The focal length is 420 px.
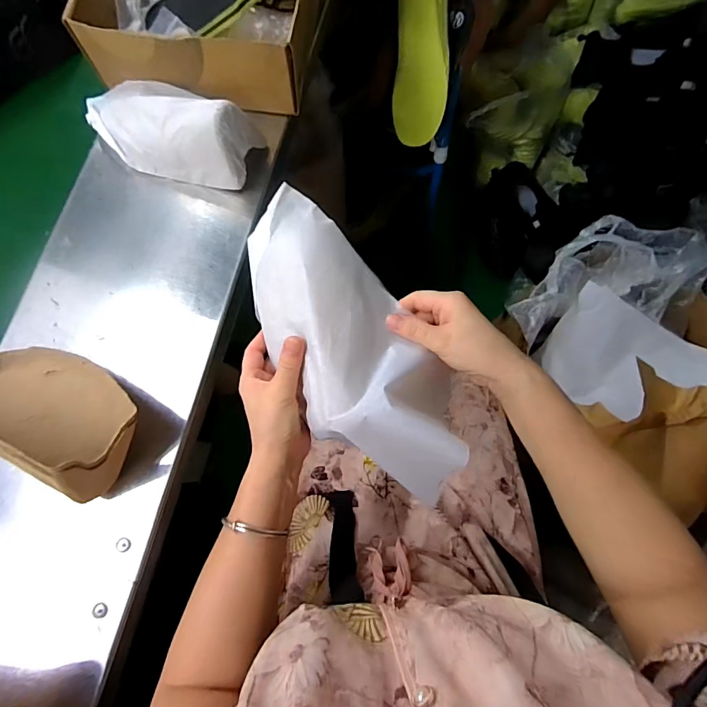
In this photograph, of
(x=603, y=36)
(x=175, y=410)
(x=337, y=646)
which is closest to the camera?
(x=337, y=646)

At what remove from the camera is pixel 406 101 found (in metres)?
0.813

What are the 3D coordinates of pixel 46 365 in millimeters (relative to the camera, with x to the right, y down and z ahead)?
(-335, 13, 461)

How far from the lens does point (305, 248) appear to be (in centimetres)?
37.5

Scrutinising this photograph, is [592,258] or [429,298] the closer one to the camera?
[429,298]

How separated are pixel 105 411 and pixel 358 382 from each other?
0.875ft

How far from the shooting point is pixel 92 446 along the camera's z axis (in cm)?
41.2

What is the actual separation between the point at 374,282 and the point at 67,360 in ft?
1.146

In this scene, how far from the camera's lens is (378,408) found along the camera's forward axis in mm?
342

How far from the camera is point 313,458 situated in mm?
629

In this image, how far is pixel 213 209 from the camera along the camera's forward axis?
0.530 metres

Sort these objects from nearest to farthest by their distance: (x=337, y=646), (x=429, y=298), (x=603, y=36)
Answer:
(x=337, y=646)
(x=429, y=298)
(x=603, y=36)

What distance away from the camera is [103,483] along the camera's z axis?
0.433 metres

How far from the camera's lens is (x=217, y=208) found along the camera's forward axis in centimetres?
53.0

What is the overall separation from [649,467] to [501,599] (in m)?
0.542

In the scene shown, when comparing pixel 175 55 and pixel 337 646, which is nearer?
pixel 337 646

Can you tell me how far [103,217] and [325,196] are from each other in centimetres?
39.9

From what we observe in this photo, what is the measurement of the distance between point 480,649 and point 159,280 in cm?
48.2

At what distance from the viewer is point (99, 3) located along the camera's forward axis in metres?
0.519

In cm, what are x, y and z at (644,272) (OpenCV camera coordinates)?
(56.8, -15.7, 82.4)

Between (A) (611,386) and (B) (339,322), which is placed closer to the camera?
(B) (339,322)

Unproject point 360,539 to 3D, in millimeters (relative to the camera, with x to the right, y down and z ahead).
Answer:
(10, 248, 563)

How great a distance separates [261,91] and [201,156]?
0.386 feet
